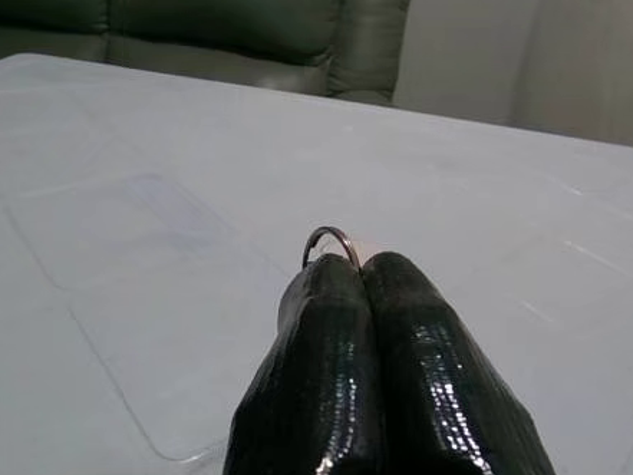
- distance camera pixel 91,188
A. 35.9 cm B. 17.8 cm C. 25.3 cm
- A
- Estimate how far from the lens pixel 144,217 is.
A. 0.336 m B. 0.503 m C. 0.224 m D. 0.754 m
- A
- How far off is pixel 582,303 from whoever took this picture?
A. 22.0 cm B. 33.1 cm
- B
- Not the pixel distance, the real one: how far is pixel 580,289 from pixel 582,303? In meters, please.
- 0.019 m
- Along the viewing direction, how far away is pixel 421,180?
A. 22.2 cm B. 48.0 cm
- B
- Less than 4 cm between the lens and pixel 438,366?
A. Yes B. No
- B
